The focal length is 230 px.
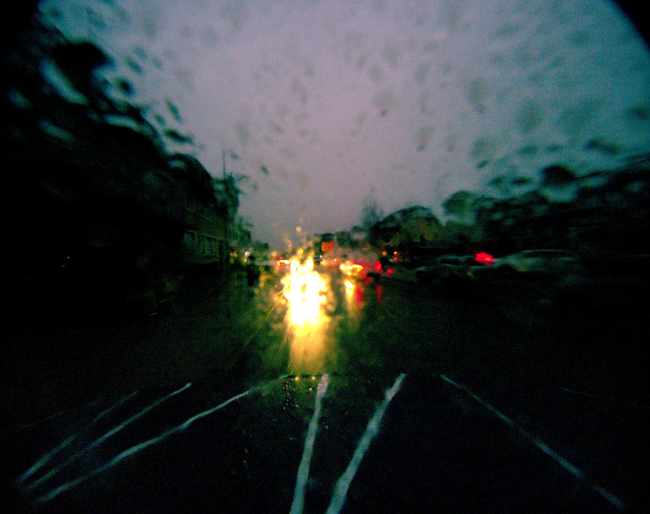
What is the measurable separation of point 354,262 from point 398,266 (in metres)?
14.6

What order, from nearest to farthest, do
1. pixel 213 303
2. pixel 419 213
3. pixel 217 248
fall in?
pixel 213 303, pixel 217 248, pixel 419 213

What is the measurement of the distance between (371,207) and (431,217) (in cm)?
3068

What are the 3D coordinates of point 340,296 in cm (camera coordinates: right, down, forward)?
(61, 150, 946)

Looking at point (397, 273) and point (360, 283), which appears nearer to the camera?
point (360, 283)

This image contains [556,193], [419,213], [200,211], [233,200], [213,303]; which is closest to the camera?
[233,200]

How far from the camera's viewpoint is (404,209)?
50.1 meters

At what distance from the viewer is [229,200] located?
5.97 meters

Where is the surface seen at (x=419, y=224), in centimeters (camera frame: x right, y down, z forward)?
(1878, -703, 4602)

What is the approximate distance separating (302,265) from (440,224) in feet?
125

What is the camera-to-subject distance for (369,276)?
13330 millimetres

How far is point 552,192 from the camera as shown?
2955 cm

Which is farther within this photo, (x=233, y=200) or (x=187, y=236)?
(x=187, y=236)

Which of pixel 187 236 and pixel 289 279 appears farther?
pixel 289 279

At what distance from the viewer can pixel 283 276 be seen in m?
19.8

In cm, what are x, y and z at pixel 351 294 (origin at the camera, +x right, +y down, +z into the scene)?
(106, 148, 969)

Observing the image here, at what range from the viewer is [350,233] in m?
71.7

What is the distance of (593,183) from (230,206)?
3842 centimetres

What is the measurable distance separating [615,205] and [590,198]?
358 cm

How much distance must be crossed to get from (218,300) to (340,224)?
1228 inches

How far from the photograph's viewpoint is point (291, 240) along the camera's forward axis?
7380 cm

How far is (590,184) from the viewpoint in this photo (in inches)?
1009

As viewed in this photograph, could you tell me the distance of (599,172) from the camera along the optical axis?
2576 centimetres
